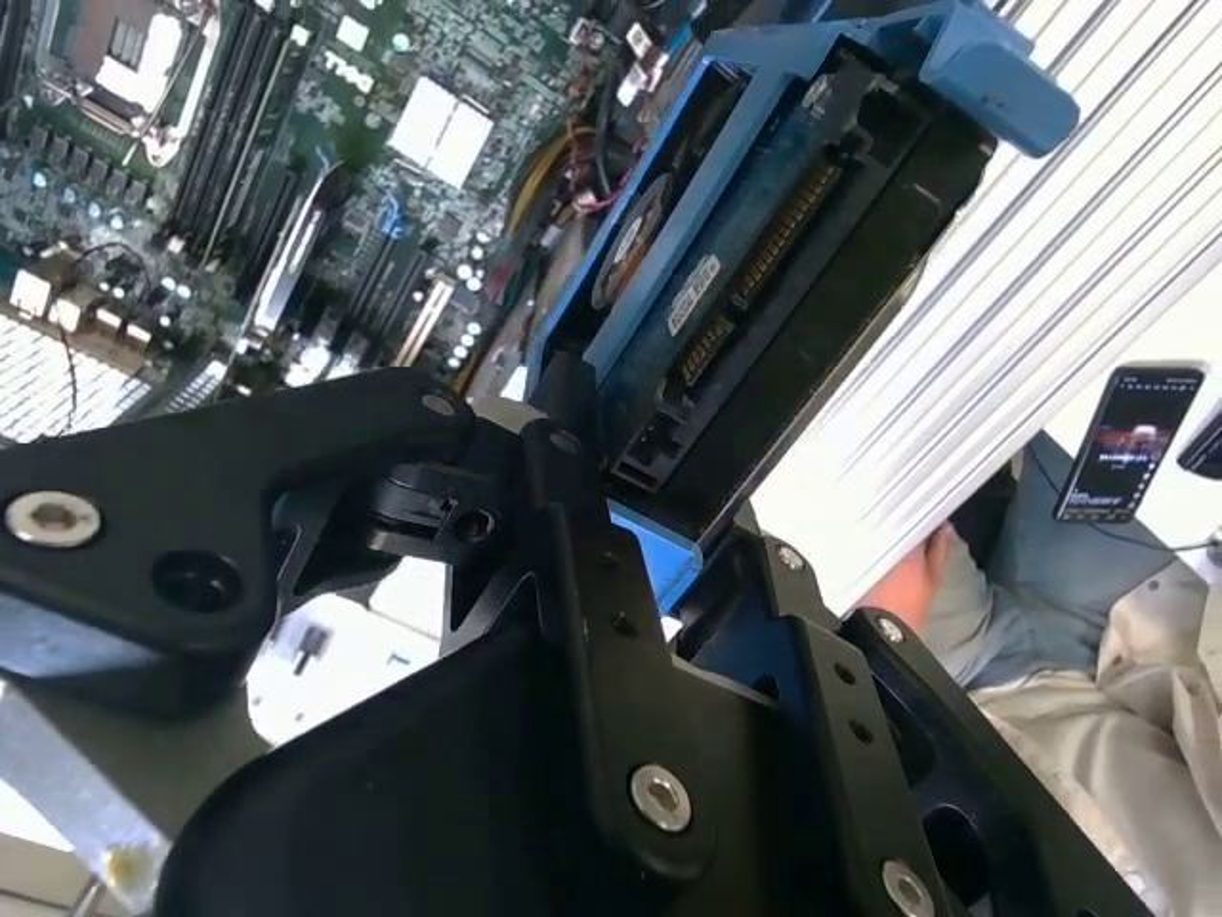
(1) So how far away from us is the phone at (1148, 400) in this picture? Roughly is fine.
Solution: around 649 mm
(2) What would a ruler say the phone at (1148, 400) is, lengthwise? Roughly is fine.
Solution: around 163 mm
